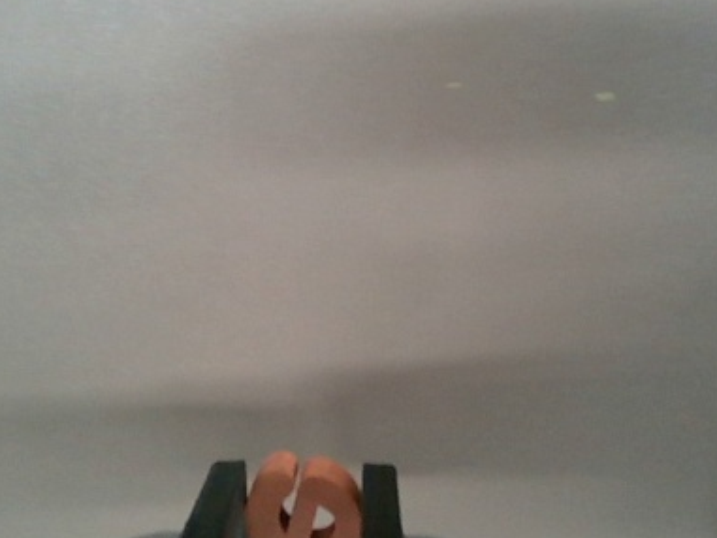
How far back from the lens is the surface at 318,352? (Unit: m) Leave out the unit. 0.19
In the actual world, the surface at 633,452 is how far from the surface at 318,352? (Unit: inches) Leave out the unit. 3
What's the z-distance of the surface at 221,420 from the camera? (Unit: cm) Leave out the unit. 20
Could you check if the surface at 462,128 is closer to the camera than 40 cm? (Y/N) Y.
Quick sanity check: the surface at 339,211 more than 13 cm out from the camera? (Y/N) Y.
